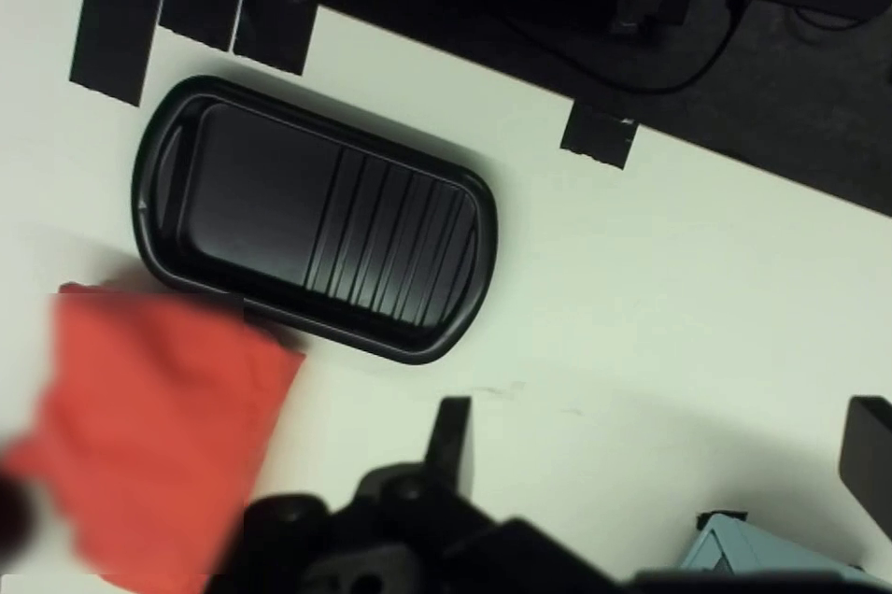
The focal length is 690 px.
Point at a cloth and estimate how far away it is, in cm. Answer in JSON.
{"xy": [141, 447], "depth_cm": 50.4}
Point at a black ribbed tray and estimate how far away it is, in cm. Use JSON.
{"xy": [304, 216], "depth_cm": 50.4}
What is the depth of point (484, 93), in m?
0.49
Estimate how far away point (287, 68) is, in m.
0.48
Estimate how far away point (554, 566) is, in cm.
8.9
